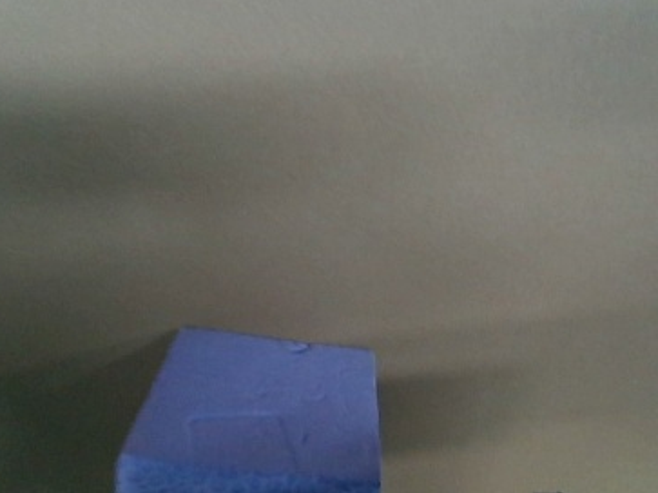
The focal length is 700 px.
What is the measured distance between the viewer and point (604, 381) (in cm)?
21.1

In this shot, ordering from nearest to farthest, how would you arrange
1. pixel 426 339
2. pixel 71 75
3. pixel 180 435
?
pixel 180 435, pixel 71 75, pixel 426 339

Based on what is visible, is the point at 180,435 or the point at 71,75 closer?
the point at 180,435

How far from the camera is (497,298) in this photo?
7.89 inches

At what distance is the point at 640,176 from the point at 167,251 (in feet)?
0.43

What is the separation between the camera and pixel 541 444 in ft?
0.72

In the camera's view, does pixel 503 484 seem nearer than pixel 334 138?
No

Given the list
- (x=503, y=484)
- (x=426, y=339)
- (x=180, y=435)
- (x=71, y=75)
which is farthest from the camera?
(x=503, y=484)

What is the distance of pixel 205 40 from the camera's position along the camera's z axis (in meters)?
0.17

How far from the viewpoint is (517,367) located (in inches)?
8.23

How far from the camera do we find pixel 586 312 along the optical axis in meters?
0.20

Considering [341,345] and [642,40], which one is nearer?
[642,40]

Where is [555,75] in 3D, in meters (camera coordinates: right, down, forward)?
(0.058, -0.044, 0.176)

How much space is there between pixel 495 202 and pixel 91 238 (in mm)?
111

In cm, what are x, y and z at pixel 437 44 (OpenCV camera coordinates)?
(2.7, -5.1, 17.4)

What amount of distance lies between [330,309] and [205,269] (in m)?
0.04

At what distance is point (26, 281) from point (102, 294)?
0.02 meters

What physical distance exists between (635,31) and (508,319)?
8.6 centimetres

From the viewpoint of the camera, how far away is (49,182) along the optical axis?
0.19 metres

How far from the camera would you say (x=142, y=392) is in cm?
21.4

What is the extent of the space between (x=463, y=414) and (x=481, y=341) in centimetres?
2.6

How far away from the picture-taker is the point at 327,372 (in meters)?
0.19

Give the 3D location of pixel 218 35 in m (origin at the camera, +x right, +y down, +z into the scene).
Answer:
(-0.027, -0.052, 0.175)
